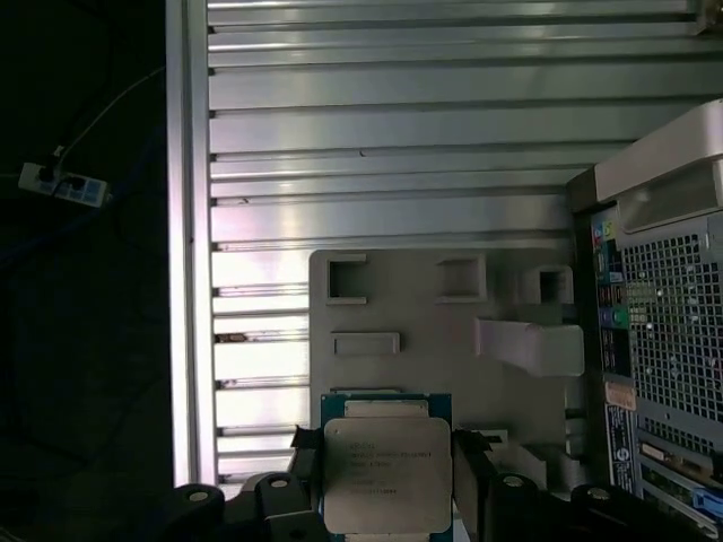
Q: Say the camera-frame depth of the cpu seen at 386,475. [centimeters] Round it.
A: approx. 15 centimeters
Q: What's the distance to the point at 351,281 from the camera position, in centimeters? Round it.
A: approx. 38 centimeters
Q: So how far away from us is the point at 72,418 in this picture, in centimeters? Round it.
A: approx. 117 centimeters
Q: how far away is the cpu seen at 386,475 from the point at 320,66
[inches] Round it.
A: approx. 14 inches
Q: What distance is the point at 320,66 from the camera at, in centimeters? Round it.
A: approx. 40 centimeters
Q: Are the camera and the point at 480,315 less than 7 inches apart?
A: nope
